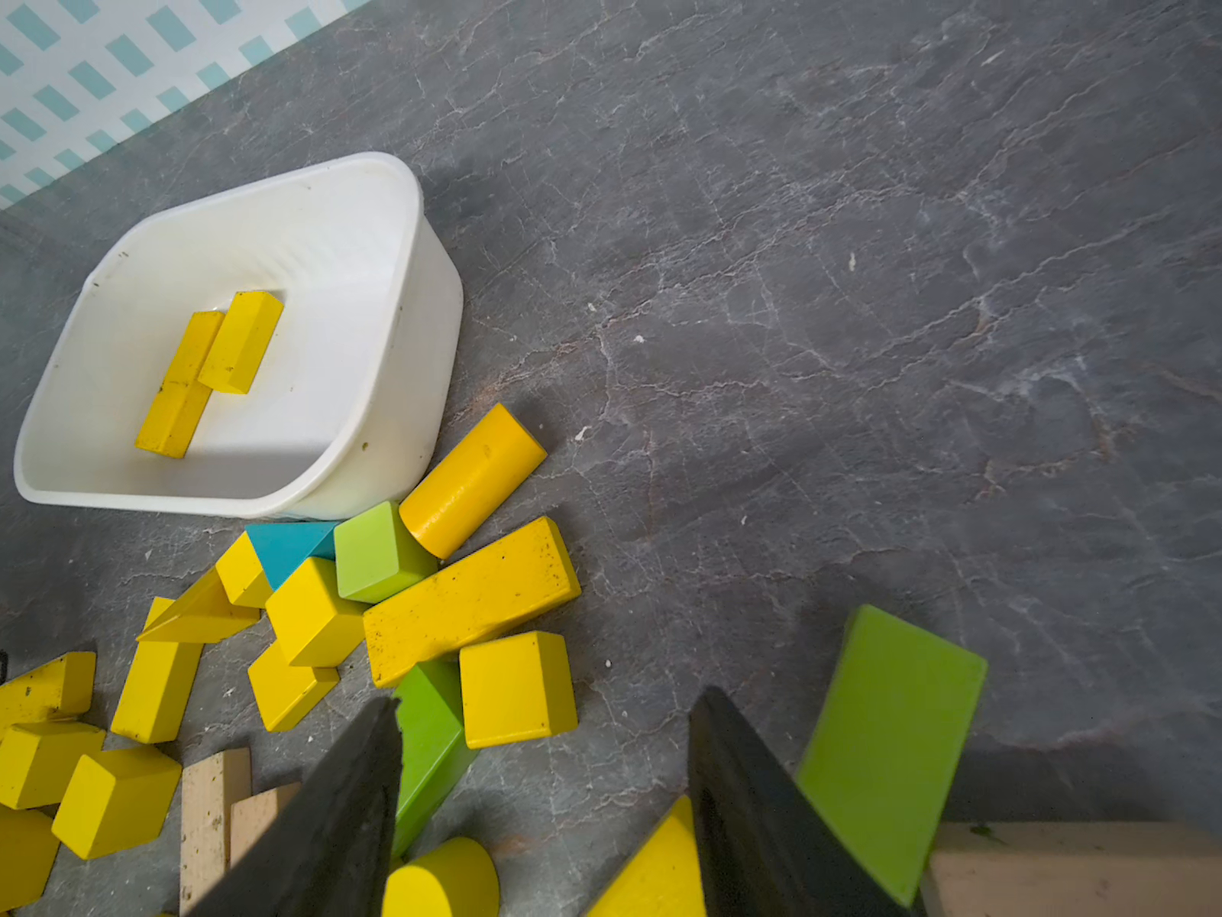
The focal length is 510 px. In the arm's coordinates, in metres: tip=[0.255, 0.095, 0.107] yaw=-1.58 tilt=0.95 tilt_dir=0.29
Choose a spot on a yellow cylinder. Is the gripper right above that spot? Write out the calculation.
Yellow cylinder: at (444, 877)
Going straight down, the gripper lands at: (648, 719)
Offset right in the image: about -0.063 m
Offset up in the image: about -0.043 m
Image right, in the arm's axes = (cos(yaw), sin(yaw)) = (cos(-1.58), sin(-1.58)) = (-0.009, -1.000)
Image up, in the arm's axes = (-sin(yaw), cos(yaw)) = (1.000, -0.009)
Move = offset right * image right + offset up * image up = -0.063 * (-0.009, -1.000) + (-0.043) * (1.000, -0.009) = (-0.042, 0.063) m
Goal = tip + move = (0.255, 0.095) + (-0.042, 0.063) = (0.213, 0.158) m
Length of the move = sqrt((-0.042)^2 + 0.063^2) = 0.076 m
Lined up (within 0.02 m)? 0.076 >= 0.02, so no
